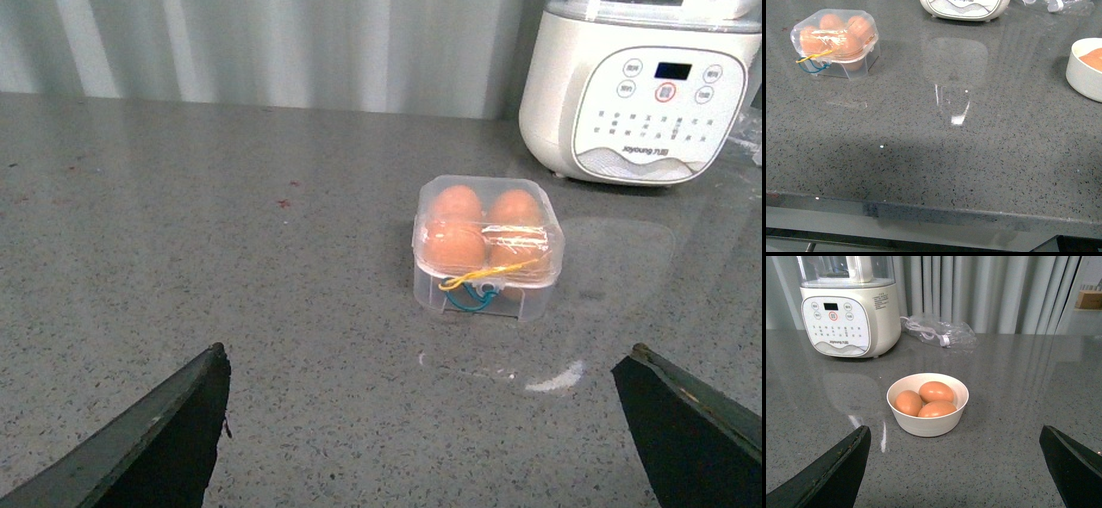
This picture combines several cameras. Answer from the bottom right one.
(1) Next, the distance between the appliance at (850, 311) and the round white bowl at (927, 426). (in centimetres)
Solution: About 31 centimetres
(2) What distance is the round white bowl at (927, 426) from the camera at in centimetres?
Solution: About 27 centimetres
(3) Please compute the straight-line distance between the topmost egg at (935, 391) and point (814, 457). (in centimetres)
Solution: About 19 centimetres
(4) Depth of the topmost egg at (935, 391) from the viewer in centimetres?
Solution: About 33 centimetres
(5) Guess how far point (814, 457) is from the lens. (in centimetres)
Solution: About 26 centimetres
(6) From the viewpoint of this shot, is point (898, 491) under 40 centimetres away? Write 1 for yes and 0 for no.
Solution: 1
